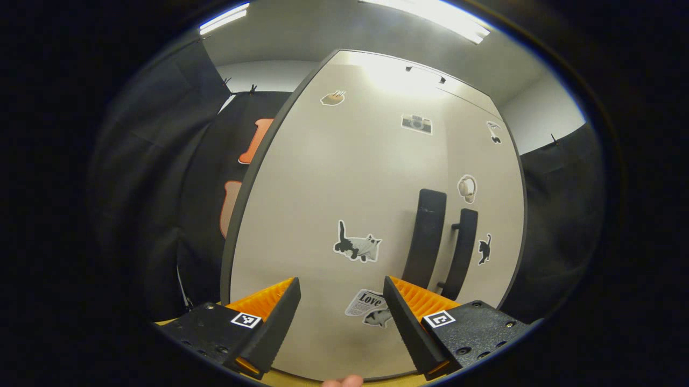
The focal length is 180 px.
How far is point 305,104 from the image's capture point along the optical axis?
254 millimetres

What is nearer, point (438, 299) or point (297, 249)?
point (438, 299)

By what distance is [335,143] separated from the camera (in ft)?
0.763

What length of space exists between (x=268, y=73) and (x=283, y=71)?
119mm

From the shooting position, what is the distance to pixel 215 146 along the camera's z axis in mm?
675

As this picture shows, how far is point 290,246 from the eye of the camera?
0.631 ft

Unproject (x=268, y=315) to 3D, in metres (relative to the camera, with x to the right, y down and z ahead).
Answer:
(-0.047, 0.085, 0.075)

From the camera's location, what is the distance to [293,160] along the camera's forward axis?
0.730 feet

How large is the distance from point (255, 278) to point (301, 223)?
0.108 m

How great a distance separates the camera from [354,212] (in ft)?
0.677

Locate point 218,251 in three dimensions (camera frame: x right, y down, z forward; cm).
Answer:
(-61.9, 31.2, 64.8)

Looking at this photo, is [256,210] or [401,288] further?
[256,210]

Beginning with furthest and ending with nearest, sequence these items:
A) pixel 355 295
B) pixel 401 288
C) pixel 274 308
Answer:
pixel 355 295
pixel 401 288
pixel 274 308

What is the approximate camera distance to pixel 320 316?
16.7 centimetres

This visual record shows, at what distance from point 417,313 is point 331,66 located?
1.636ft

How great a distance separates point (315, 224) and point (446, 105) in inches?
15.16

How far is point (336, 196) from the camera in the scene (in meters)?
0.211

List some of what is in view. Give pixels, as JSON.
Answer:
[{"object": "cat sticker", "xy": [358, 245]}]
